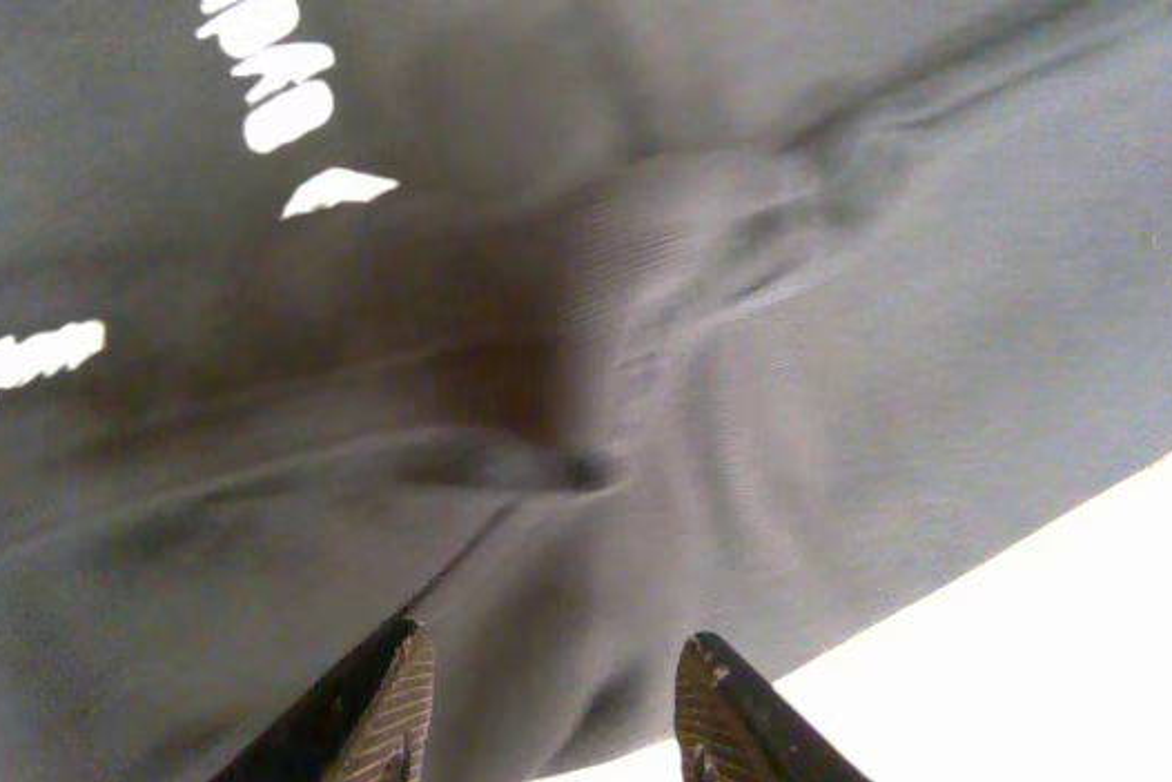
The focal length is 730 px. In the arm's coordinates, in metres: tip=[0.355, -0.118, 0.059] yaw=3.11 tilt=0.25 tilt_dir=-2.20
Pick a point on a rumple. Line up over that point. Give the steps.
Rumple: pixel (602, 424)
Going straight down, the gripper lands at: (513, 480)
Error right in the picture ≈ 0.020 m
Error up in the picture ≈ 0.012 m
Picture right, in the arm's axes = (cos(yaw), sin(yaw)) = (cos(3.11), sin(3.11)) = (-1.000, 0.032)
Picture up, in the arm's axes = (-sin(yaw), cos(yaw)) = (-0.032, -1.000)
Move = error right × picture right + error up × picture up = 0.020 × (-1.000, 0.032) + 0.012 × (-0.032, -1.000) = (-0.020, -0.011) m
Target = tip + move = (0.355, -0.118) + (-0.020, -0.011) = (0.335, -0.129) m
Length of the move = √((-0.020)² + (-0.011)²) = 0.023 m
Lined up already (within 0.02 m)? 0.023 ≥ 0.02, so no
